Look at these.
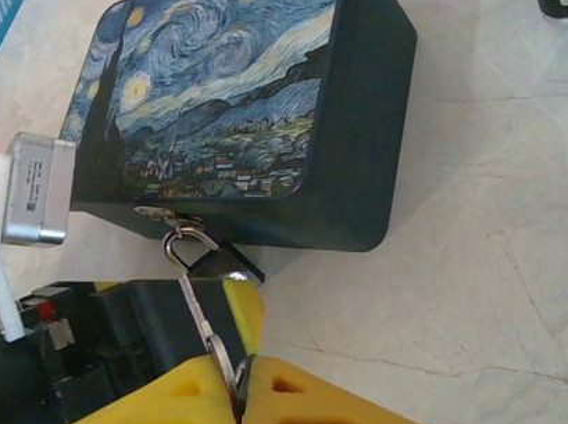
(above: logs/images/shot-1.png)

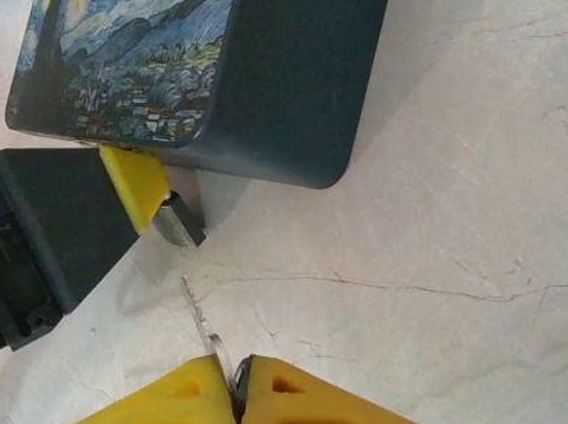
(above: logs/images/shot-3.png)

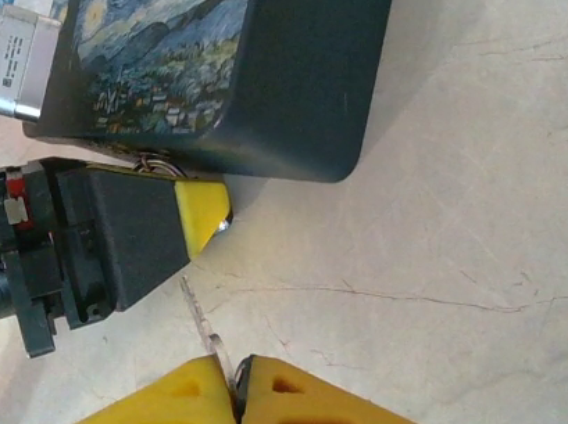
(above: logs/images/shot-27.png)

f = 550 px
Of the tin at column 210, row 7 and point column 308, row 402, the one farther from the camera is the tin at column 210, row 7.
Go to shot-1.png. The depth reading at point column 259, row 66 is 22.4 centimeters.
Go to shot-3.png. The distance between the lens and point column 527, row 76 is 17.6 centimeters.
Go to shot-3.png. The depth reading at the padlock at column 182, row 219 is 25.0 centimeters.
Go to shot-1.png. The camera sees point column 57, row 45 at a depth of 51.5 centimeters.
